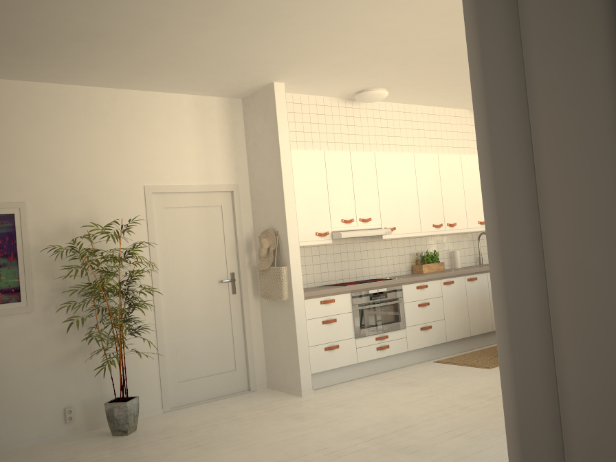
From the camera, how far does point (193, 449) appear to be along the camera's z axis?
4273mm

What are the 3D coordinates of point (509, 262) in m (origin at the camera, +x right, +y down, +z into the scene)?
(0.20, 0.03, 0.59)

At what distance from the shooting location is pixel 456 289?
6901 millimetres

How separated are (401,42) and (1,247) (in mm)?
3537

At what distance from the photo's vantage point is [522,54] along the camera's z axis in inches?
22.4

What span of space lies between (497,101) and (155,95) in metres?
5.39

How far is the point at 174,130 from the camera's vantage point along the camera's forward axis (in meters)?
5.70

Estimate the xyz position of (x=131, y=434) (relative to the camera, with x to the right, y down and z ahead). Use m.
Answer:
(-1.39, 1.60, 4.82)

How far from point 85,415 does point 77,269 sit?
128cm

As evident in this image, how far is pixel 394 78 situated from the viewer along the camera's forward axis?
19.3 ft

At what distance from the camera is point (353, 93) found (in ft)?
20.8

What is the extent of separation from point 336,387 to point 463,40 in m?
3.30

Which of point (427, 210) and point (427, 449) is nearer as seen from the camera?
point (427, 449)

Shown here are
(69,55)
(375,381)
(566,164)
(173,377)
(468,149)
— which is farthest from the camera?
(468,149)

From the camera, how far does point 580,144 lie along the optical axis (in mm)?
478

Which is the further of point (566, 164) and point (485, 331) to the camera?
point (485, 331)

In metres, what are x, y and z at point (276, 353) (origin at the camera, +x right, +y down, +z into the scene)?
(-0.30, 1.18, 5.86)

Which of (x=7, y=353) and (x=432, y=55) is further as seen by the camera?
(x=432, y=55)

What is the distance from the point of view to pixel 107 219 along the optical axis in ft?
17.3

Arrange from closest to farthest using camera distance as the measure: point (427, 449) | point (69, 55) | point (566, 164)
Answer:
point (566, 164) < point (427, 449) < point (69, 55)

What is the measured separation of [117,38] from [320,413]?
10.5ft

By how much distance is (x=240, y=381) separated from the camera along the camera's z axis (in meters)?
5.91

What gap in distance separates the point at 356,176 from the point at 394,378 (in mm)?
2118
